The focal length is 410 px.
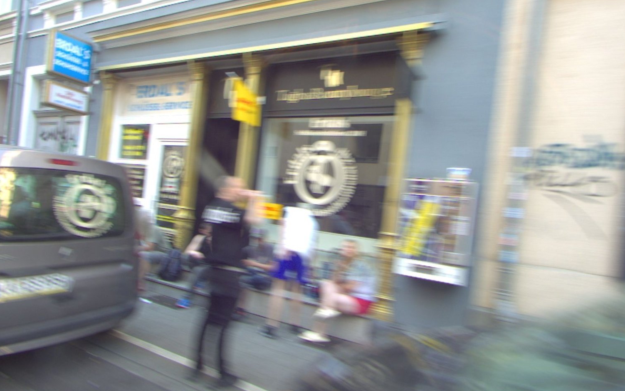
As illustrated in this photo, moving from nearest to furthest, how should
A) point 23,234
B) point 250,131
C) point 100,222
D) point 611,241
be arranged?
point 23,234, point 100,222, point 611,241, point 250,131

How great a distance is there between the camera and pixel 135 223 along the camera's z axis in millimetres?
3814

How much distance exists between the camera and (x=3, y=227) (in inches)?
114

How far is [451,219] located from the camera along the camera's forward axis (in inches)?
166

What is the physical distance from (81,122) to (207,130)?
3.28m

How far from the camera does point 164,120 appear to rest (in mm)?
7326

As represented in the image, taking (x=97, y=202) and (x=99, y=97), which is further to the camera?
(x=99, y=97)

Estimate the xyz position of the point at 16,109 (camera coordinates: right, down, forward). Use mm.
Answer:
(-6790, -1885, 9456)

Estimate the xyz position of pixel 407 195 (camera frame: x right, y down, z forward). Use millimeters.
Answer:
(1029, 2, 4488)

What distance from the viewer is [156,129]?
7.44 meters

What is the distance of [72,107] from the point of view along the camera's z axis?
25.3 ft

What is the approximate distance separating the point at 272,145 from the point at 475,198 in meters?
3.25

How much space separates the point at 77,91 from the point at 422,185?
6.77 meters

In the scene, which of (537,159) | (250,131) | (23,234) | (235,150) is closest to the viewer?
(23,234)

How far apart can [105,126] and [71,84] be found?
3.12 feet

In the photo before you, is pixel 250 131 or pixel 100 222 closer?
pixel 100 222

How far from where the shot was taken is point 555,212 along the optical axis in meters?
4.08

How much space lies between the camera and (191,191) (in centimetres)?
663

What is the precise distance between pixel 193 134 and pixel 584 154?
17.2ft

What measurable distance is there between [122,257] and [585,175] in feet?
14.6

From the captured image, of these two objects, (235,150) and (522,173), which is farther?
(235,150)

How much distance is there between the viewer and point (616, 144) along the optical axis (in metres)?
3.88

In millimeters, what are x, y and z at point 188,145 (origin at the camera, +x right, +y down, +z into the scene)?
(-1999, -758, 6636)
